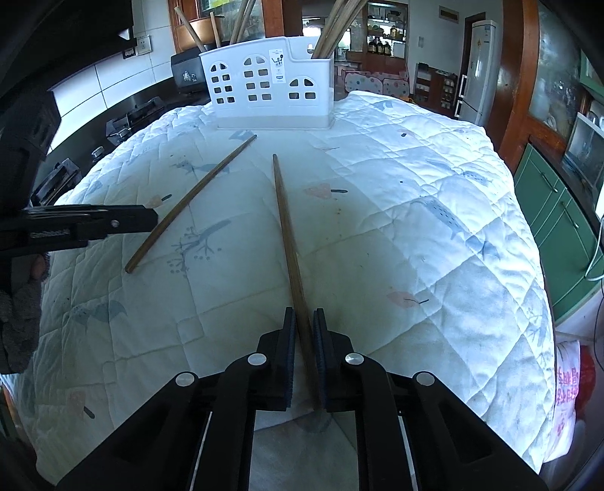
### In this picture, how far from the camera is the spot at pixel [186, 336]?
The depth is 123 millimeters.

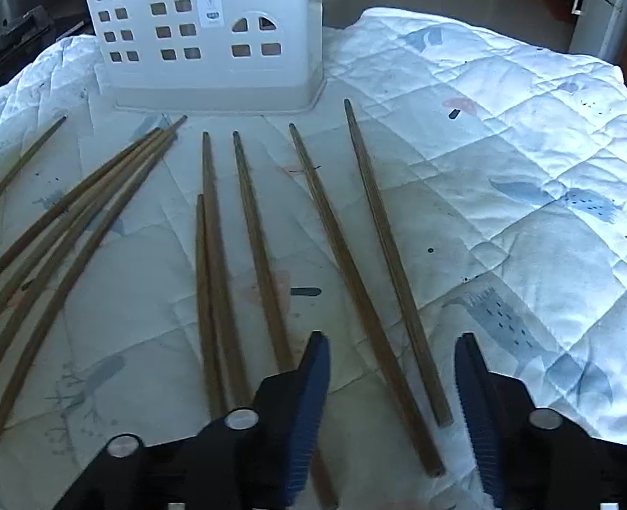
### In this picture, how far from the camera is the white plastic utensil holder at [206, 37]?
The depth is 251 millimeters.

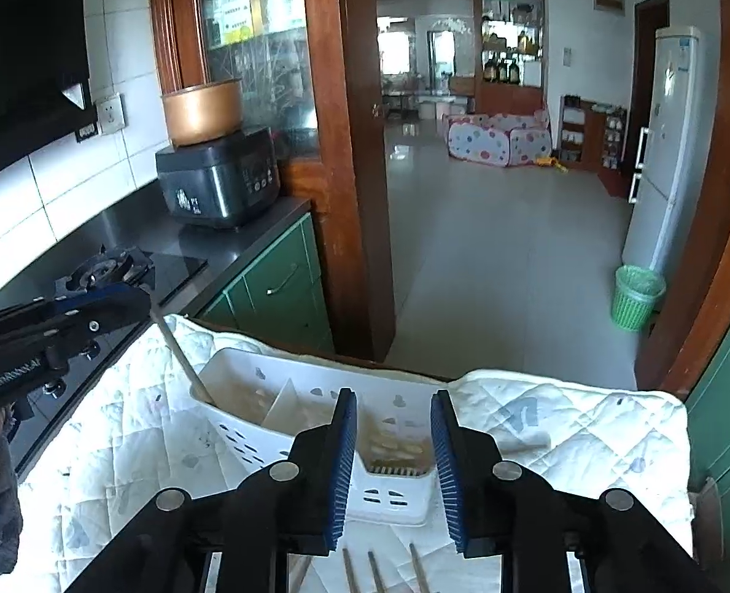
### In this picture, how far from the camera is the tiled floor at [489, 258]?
The depth is 2129 millimeters.

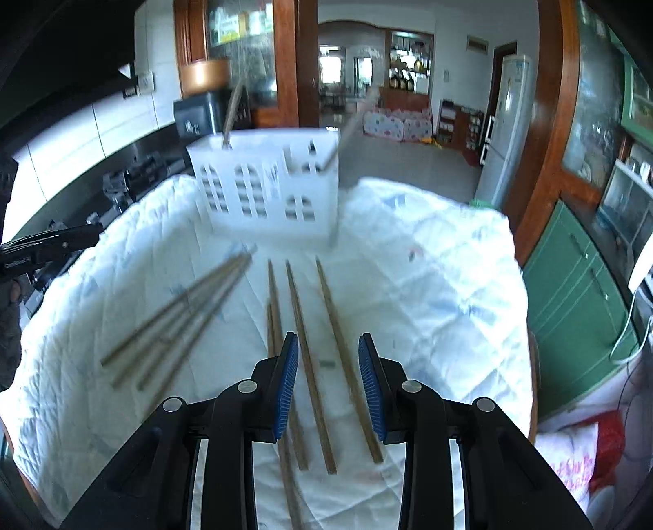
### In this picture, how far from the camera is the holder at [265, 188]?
The depth is 274 millimeters.

